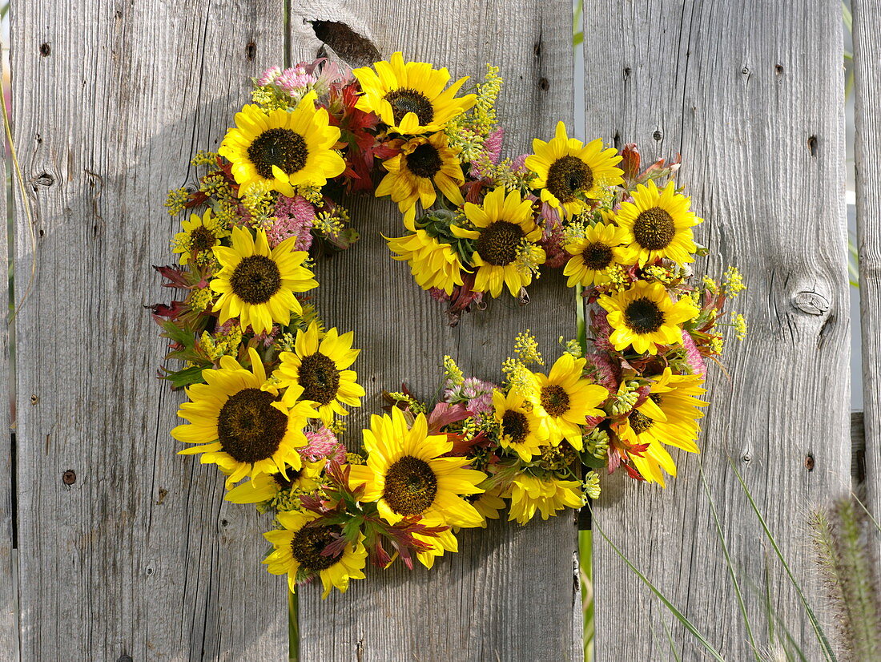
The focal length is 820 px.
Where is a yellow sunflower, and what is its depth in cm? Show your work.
Location: (243, 421)
Opposite edges: (185, 402), (305, 442)
Apparent size = sqrt((305 - 185)^2 + (442 - 402)^2) = 126 px
Physical size ≈ 9.8 cm
Depth = focal length * physical size / apparent size = 820 * 9.8 / 126 = 63.8 cm
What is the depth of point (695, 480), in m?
0.732
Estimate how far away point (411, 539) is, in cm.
65.0
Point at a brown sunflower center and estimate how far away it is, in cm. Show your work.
Location: (250, 425)
Opposite edges: (248, 462), (253, 389)
Apparent size = sqrt((253 - 248)^2 + (462 - 389)^2) = 73 px
Physical size ≈ 5.7 cm
Depth = focal length * physical size / apparent size = 820 * 5.7 / 73 = 64.0 cm
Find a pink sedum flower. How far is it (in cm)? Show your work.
Location: (292, 222)
Opposite edges: (273, 248), (299, 195)
Apparent size = sqrt((299 - 273)^2 + (248 - 195)^2) = 59 px
Physical size ≈ 4.7 cm
Depth = focal length * physical size / apparent size = 820 * 4.7 / 59 = 65.3 cm
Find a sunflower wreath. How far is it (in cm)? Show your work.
Location: (458, 260)
Opposite edges: (158, 304), (745, 330)
Apparent size = sqrt((745 - 158)^2 + (330 - 304)^2) = 588 px
Physical size ≈ 47.8 cm
Depth = focal length * physical size / apparent size = 820 * 47.8 / 588 = 66.7 cm
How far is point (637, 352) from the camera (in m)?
0.661
